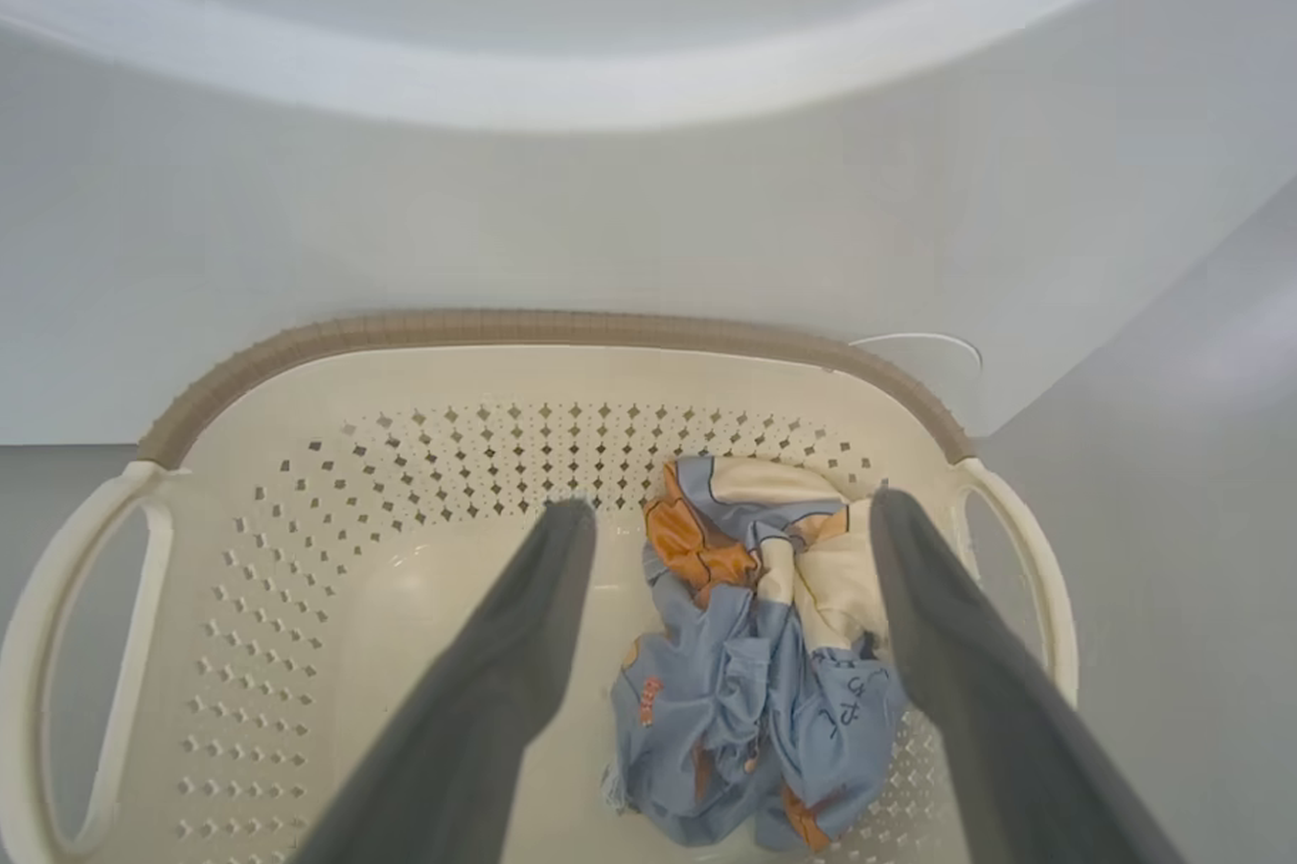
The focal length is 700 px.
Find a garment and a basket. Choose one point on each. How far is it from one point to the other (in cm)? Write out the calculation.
Garment: at (755, 691), depth: about 24.8 cm
Basket: at (343, 477), depth: about 26.3 cm
Offset across the image: about 17.3 cm
Depth offset = 26.3 - 24.8 = 1.5 cm
Distance = sqrt(offset across the image^2 + depth offset^2) = sqrt(17.3^2 + 1.5^2) = 17.4 cm
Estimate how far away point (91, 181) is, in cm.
17.0
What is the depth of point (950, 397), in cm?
35.9
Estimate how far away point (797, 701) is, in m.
0.255
